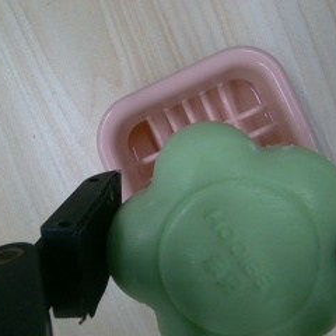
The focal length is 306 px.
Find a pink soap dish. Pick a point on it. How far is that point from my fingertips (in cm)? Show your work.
Where the fingertips would meet: at (212, 185), depth ≈ 11.2 cm
Pink soap dish: at (206, 105), depth ≈ 14.7 cm
Forward = object depth - fingertip depth = 14.7 - 11.2 = 3.5 cm
Right of the fingertips ≈ 0.0 cm
Down from the fingertips ≈ -3.6 cm
Total distance = sqrt(forward^2 + right^2 + down^2) = sqrt(3.5^2 + 0.0^2 + (-3.6)^2) = 5.0 cm
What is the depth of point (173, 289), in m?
0.069
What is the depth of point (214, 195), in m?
0.067
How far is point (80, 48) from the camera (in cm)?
16.1
